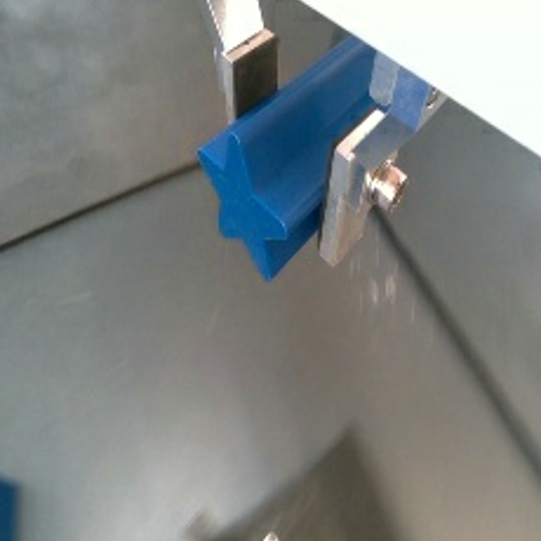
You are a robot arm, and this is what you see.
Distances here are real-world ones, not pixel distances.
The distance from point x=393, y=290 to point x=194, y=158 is 0.220 m.
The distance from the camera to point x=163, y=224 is 0.354 m.
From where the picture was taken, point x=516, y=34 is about 0.059 m away.
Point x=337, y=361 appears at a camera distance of 0.298 m.
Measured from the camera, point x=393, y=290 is 0.326 m away.
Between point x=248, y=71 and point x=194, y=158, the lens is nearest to point x=248, y=71.
